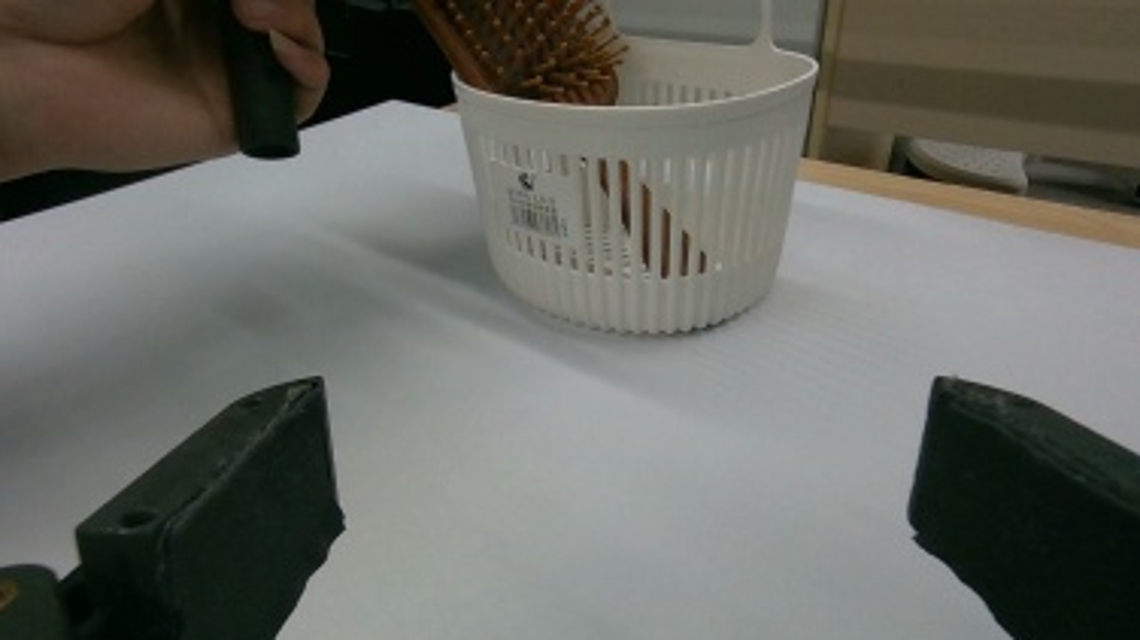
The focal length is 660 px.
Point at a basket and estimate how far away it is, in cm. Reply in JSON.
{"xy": [632, 189], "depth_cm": 25.0}
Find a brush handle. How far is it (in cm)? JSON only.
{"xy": [262, 95], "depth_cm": 26.6}
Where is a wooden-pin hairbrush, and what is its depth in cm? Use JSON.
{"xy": [529, 50], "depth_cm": 29.5}
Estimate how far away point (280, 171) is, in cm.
51.2
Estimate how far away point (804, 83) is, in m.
0.248
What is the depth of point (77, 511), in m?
0.230
